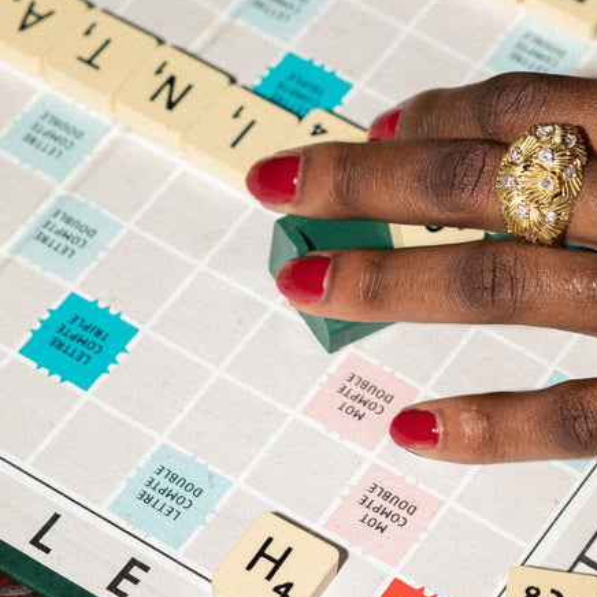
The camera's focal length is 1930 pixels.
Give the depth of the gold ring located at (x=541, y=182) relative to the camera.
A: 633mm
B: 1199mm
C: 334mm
C
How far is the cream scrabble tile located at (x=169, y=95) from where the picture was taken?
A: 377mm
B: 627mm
A
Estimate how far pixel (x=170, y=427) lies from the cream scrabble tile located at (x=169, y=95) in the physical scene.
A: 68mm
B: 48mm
A
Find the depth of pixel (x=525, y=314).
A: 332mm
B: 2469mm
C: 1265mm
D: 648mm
A
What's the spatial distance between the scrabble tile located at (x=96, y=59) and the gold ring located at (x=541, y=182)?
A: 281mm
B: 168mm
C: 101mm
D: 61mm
C
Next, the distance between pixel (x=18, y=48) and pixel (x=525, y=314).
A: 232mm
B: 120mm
B
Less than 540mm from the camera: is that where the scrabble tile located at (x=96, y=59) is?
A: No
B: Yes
B
